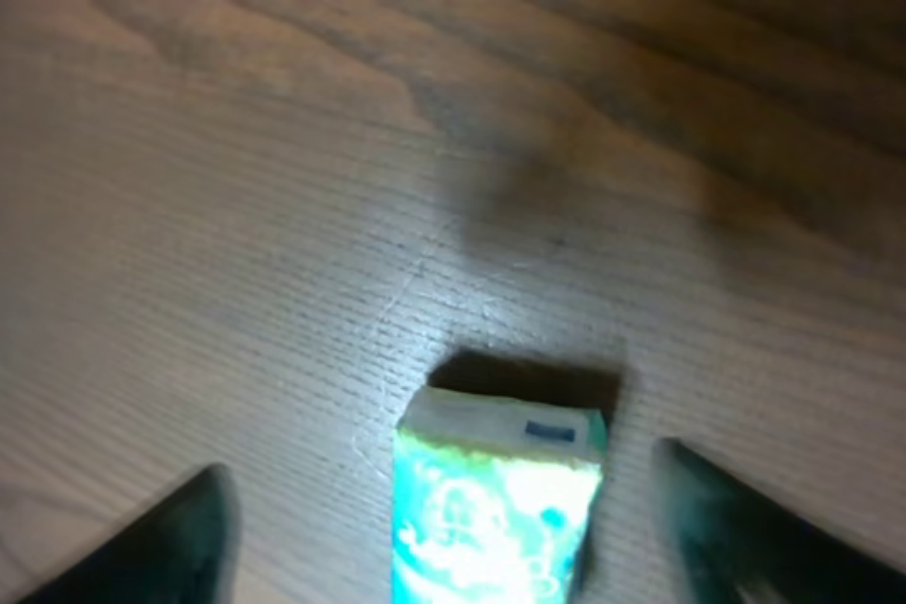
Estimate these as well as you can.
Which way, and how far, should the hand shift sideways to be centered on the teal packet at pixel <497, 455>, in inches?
0.6 inches right

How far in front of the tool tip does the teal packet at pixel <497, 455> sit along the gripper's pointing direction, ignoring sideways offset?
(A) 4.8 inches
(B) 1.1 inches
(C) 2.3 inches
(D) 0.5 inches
B

